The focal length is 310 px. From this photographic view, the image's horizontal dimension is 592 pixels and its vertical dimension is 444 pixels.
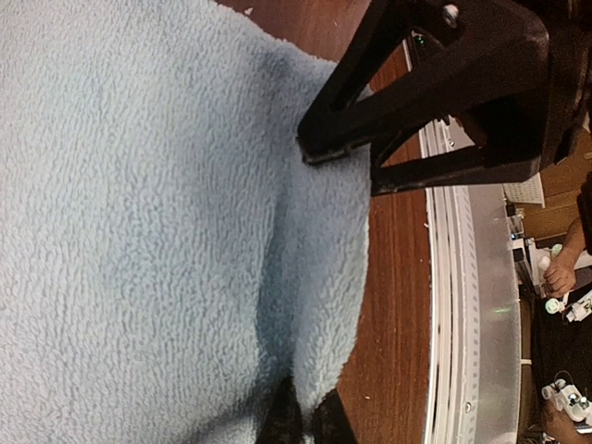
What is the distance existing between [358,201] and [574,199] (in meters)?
2.74

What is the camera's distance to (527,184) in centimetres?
61.8

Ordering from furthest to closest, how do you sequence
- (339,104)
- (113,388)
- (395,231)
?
(395,231), (339,104), (113,388)

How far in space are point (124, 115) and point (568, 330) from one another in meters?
0.98

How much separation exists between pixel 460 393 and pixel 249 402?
0.21m

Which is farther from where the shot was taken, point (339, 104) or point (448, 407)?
point (448, 407)

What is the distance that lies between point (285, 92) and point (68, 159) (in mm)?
76

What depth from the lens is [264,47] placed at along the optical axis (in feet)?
0.34

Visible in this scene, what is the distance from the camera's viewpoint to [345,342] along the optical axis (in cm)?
8.7

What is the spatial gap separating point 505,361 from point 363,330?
41.0cm

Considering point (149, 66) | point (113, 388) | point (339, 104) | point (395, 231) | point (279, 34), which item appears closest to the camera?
point (113, 388)

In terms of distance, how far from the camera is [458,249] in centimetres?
26.2

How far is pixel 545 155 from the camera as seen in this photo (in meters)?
0.09

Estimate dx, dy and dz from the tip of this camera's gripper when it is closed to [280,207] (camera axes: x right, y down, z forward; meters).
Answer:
(-0.009, -0.061, 0.007)

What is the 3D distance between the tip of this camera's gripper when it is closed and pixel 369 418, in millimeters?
60

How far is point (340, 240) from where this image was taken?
93mm

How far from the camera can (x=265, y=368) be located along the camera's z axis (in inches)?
3.35

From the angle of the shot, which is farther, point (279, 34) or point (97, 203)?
point (279, 34)

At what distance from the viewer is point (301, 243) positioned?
95mm

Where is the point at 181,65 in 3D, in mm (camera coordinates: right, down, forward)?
(-39, -53, 84)

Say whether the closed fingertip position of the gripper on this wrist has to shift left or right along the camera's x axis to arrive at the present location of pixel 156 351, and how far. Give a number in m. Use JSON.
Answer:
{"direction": "left", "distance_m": 0.037}

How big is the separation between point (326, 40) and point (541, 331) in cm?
91.6

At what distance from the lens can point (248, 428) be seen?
80 millimetres

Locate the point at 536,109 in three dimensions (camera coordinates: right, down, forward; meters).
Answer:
(0.075, -0.039, 0.076)

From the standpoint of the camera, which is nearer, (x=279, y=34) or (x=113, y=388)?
(x=113, y=388)

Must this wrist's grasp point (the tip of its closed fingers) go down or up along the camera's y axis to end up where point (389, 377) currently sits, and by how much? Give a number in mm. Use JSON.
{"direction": "down", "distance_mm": 24}

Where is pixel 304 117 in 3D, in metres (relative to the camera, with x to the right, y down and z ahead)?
(0.000, -0.039, 0.103)
